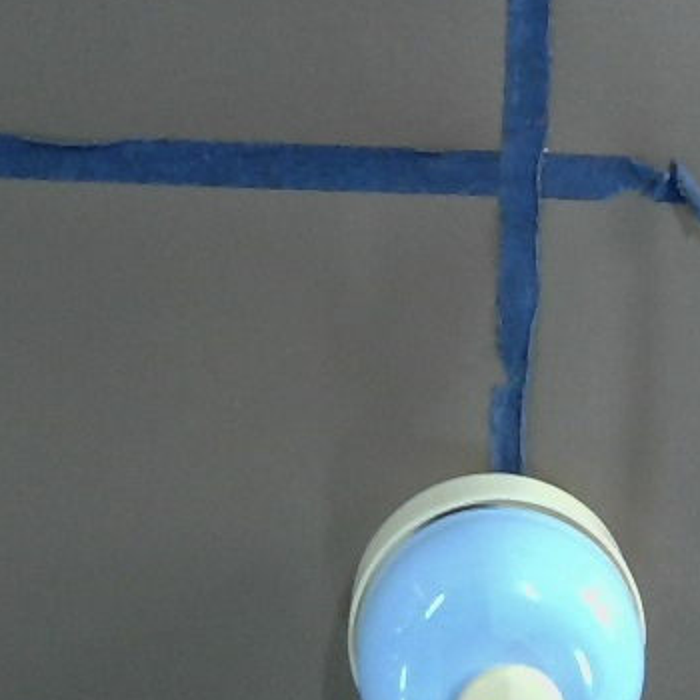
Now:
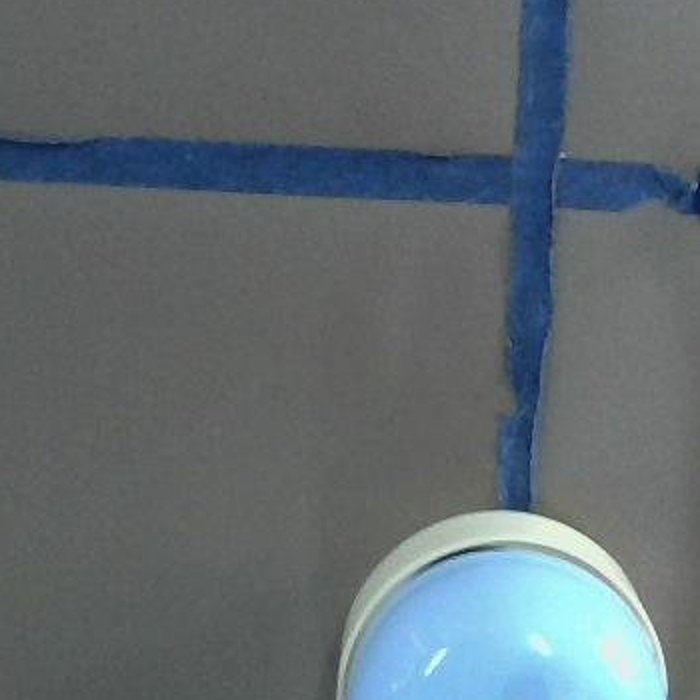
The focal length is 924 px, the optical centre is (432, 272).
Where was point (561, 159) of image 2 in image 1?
[544, 153]
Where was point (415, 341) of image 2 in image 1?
[414, 321]
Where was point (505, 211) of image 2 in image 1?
[494, 201]
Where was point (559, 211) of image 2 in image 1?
[543, 201]
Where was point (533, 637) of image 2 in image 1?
[523, 584]
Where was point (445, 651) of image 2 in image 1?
[443, 597]
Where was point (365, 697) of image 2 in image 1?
[372, 637]
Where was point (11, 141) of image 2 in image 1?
[45, 144]
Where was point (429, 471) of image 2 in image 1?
[428, 438]
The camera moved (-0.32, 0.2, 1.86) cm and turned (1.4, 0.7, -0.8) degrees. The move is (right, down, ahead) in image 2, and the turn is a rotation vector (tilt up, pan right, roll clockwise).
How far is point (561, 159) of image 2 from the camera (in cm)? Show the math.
Match in image 1: (544, 153)
Lens distortion: small
With the camera's turn undone = (544, 153) rotated by (-1.4, -0.7, 0.8) degrees = (534, 178)
Disparity in x = 534 - 561 = -27 px
Pixels from centre = 534 - 432 = 102 px
Depth = (focal length × move right - pixels from centre × move ahead) / disparity = (924 × (-0.32) - 102 × 1.86) / (-27) = (-295.68 - 189.72) / (-27) = -485.4 / (-27) = 18.0 cm
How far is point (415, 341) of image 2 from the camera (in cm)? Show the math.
Match in image 1: (414, 321)
Lens distortion: small
With the camera's turn undone = (414, 321) rotated by (-1.4, -0.7, 0.8) degrees = (402, 343)
Disparity in x = 402 - 415 = -13 px
Pixels from centre = 402 - 432 = -30 px
Depth = (focal length × move right - pixels from centre × move ahead) / disparity = (924 × (-0.32) - (-30) × 1.86) / (-13) = (-295.68 - (-55.8)) / (-13) = -239.88 / (-13) = 18.5 cm
